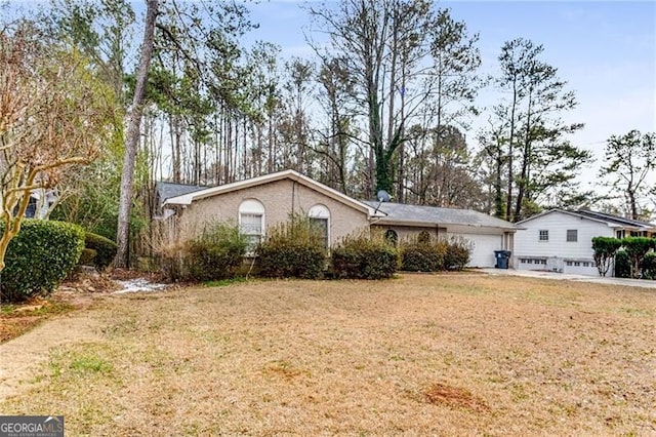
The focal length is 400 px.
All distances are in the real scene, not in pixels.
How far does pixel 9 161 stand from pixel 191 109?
364 inches

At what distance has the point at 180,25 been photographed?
1606 cm

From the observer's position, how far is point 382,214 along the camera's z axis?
17156mm

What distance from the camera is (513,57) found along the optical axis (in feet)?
89.2

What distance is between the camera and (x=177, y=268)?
1234cm

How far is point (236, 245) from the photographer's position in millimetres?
12391

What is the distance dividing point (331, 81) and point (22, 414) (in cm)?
2429

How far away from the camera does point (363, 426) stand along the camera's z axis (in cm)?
320

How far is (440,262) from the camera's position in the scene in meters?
18.3

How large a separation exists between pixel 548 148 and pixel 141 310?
2739 cm

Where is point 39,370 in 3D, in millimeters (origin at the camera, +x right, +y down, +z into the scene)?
(-3013, 1589, 4215)

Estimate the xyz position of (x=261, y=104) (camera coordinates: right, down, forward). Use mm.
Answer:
(-2741, -4738, 16734)

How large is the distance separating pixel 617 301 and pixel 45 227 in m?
13.7

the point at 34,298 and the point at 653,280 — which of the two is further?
the point at 653,280

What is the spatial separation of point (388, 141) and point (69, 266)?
21.1 meters

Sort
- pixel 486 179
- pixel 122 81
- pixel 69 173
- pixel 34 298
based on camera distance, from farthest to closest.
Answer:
pixel 486 179, pixel 122 81, pixel 69 173, pixel 34 298

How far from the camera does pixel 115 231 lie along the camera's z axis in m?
18.2

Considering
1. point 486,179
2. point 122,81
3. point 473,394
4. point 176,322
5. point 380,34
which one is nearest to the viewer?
point 473,394

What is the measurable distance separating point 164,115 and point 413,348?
21088mm

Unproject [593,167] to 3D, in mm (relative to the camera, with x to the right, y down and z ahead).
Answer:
(18490, -3527, 28062)

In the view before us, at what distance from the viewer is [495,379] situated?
4.38 m

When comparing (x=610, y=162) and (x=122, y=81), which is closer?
(x=122, y=81)

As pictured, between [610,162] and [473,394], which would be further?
[610,162]
